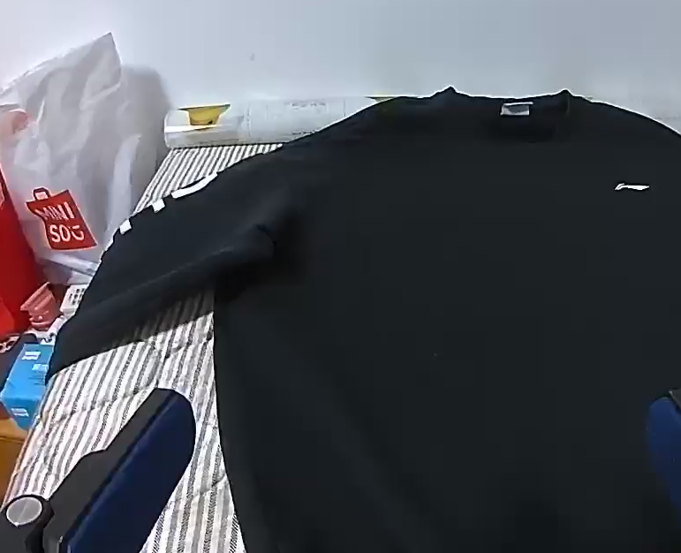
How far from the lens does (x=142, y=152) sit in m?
0.700

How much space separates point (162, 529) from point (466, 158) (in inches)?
19.54

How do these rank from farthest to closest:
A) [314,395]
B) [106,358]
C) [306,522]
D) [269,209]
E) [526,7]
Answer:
1. [526,7]
2. [269,209]
3. [106,358]
4. [314,395]
5. [306,522]

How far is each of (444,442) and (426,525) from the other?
0.201 feet

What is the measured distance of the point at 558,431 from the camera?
1.060ft

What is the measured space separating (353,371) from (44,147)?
1.645 ft

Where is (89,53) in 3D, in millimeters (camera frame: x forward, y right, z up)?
(598, -329, 272)

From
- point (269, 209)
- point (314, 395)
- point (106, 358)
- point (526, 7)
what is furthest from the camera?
point (526, 7)

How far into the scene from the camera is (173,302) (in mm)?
451

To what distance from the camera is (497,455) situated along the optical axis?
1.038ft

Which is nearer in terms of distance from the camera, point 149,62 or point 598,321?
point 598,321

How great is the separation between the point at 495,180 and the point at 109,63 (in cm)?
50.7

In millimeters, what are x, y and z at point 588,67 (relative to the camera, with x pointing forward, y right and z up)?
(663, 343, 292)

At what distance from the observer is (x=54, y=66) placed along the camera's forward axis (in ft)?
1.884

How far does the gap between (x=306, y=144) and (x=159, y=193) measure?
0.186m

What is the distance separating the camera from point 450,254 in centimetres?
47.6

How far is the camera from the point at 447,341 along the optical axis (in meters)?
0.397

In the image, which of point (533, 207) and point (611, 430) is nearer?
point (611, 430)

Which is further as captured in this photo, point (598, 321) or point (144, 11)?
point (144, 11)

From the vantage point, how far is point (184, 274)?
427 millimetres

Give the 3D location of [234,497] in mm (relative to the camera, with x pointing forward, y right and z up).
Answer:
(299, -65, -130)

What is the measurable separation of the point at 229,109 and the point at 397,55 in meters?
0.234

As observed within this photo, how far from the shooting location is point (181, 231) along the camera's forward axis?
517 millimetres
